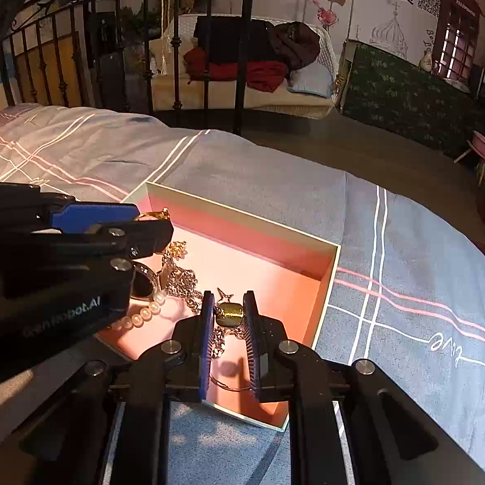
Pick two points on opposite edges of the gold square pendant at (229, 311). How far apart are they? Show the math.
Actual size ≈ 1.3 cm
Opposite edges: (229, 302), (229, 328)
Size in pixels = 328 − 302 = 26 px
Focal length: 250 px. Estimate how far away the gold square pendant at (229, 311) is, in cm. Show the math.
Distance from the camera = focal length × actual size ÷ size in pixels = 250 × 1.3 ÷ 26 = 12.5 cm
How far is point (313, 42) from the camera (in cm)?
123.6
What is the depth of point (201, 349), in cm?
7.7
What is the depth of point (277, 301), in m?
0.214
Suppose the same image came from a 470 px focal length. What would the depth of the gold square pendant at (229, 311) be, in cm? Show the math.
Distance from the camera = focal length × actual size ÷ size in pixels = 470 × 1.3 ÷ 26 = 23.5 cm
